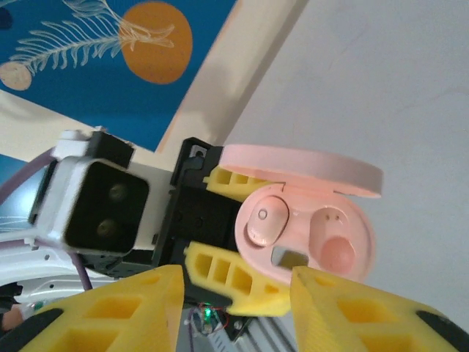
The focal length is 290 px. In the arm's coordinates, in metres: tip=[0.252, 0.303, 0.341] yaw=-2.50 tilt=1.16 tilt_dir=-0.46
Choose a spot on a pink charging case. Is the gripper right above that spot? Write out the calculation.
Pink charging case: pixel (308, 235)
Going straight down, the gripper lands at: (466, 316)
Offset right in the picture ≈ 0.009 m, ignoring height (the point only appears left of the landing spot because of the viewpoint)
Offset up in the picture ≈ 0.020 m
Picture right, in the arm's axes = (cos(yaw), sin(yaw)) = (cos(-2.50), sin(-2.50)) = (-0.801, -0.598)
Picture up, in the arm's axes = (-sin(yaw), cos(yaw)) = (0.598, -0.801)
Move = offset right * picture right + offset up * picture up = 0.009 * (-0.801, -0.598) + 0.020 * (0.598, -0.801) = (0.005, -0.021) m
Target = tip + move = (0.252, 0.303) + (0.005, -0.021) = (0.257, 0.282) m
Distance to move = sqrt(0.005^2 + (-0.021)^2) = 0.022 m
Lined up (within 0.02 m)? 0.022 >= 0.02, so no
